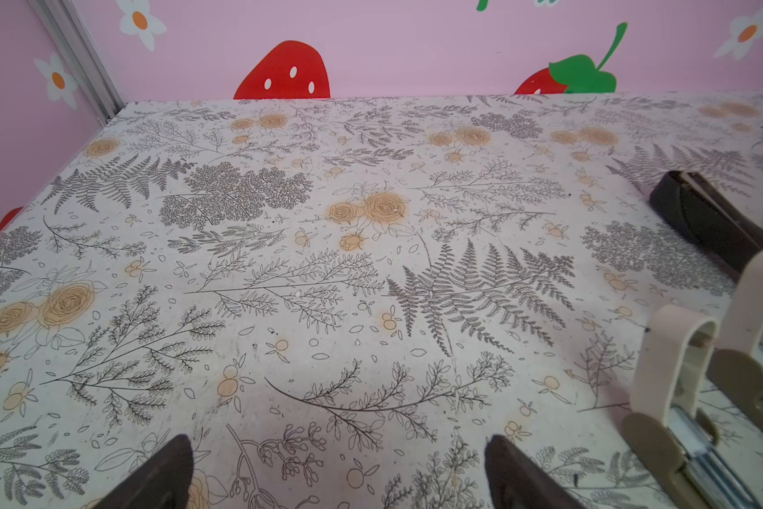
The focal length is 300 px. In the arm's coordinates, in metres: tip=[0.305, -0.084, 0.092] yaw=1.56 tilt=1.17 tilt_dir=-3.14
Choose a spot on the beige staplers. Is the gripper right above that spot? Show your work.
Beige staplers: pixel (667, 370)
Going straight down, the gripper lands at: (343, 493)
Offset right in the picture: about 0.156 m
Offset up in the picture: about 0.038 m
Picture right, in the arm's axes = (cos(yaw), sin(yaw)) = (cos(1.56), sin(1.56)) = (0.011, 1.000)
Picture up, in the arm's axes = (-sin(yaw), cos(yaw)) = (-1.000, 0.011)
Move = offset right * picture right + offset up * picture up = 0.156 * (0.011, 1.000) + 0.038 * (-1.000, 0.011) = (-0.036, 0.156) m
New position = tip + move = (0.305, -0.084) + (-0.036, 0.156) = (0.269, 0.072) m
Length of the move = sqrt((-0.036)^2 + 0.156^2) = 0.160 m
Lined up (within 0.02 m)? 0.160 >= 0.02, so no
